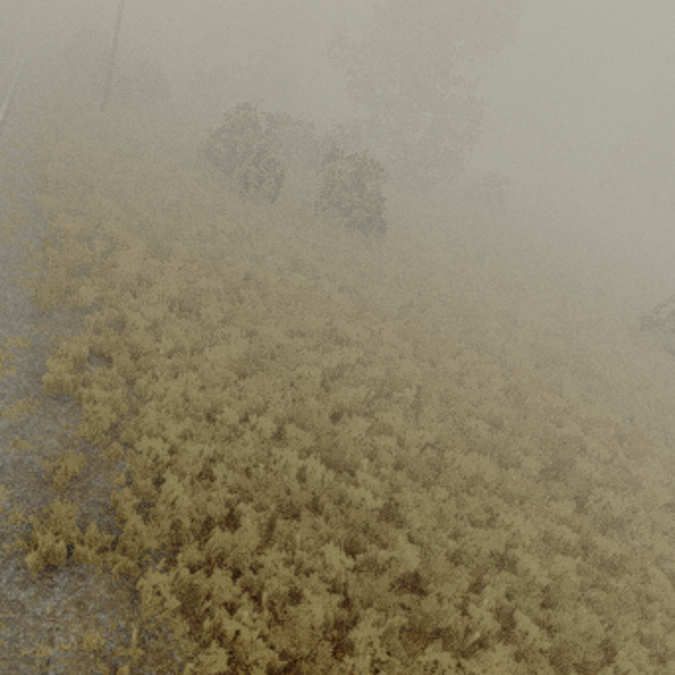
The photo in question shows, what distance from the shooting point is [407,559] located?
357 inches

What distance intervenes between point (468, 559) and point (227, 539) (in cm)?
377

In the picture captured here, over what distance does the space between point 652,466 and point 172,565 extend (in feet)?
37.5

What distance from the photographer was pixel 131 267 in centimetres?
1527

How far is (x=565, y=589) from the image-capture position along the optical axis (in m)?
9.89

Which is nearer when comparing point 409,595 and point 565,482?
point 409,595

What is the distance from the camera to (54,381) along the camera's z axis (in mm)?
10176

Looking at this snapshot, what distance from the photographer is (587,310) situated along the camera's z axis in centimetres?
2670

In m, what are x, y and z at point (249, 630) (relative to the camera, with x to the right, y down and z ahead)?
(-1.08, 3.55, 7.37)

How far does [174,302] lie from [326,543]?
8448mm

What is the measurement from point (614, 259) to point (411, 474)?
31270 mm

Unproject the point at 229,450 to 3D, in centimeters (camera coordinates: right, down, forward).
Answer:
(-185, 193, 1042)

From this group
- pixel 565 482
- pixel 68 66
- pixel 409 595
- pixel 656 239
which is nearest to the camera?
pixel 409 595

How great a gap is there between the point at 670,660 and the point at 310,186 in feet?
88.7

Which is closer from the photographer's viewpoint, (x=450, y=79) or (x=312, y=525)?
(x=312, y=525)

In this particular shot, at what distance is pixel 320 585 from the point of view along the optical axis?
824cm

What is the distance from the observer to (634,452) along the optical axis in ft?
51.1

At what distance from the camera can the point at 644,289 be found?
33666 millimetres

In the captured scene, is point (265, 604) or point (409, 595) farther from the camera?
point (409, 595)

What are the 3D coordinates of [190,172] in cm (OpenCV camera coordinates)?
(-637, -696, 2660)

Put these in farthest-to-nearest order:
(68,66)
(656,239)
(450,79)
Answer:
(656,239), (68,66), (450,79)
